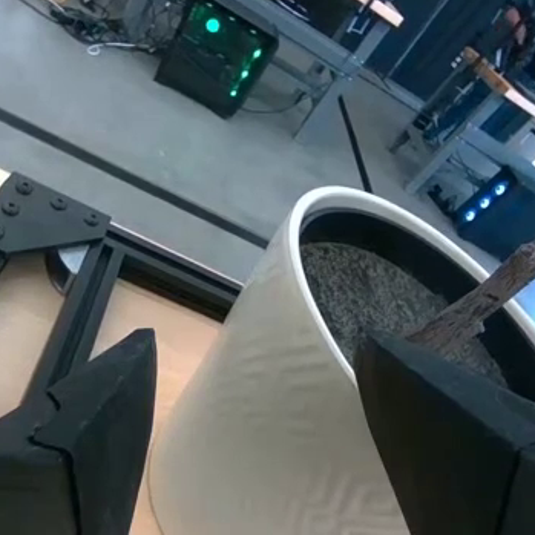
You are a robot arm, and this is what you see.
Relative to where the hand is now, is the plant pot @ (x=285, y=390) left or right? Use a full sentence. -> To grasp the plant pot @ (x=285, y=390), the jaws have to slide right.
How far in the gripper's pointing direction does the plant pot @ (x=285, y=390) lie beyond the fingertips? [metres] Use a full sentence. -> The gripper's remaining advance to be level with the plant pot @ (x=285, y=390) is 0.018 meters.
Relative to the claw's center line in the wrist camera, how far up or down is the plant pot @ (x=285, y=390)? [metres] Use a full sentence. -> The gripper-frame vertical offset from the gripper line to the plant pot @ (x=285, y=390) comes out to 0.023 meters down.
